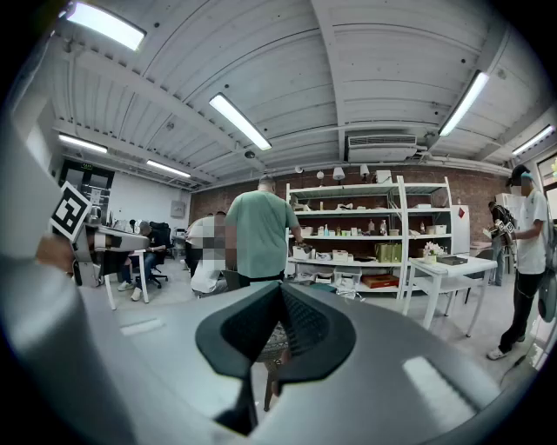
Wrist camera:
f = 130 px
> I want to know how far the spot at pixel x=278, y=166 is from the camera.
11.2 ft
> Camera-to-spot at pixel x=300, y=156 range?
9.7 ft
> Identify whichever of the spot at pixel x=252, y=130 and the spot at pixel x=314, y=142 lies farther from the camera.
The spot at pixel x=314, y=142
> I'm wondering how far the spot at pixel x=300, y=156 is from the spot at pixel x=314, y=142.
2.0 ft
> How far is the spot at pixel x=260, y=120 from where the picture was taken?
6.0 ft
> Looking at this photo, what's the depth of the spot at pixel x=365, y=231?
7.5 ft
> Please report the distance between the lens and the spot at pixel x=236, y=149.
7.8 ft
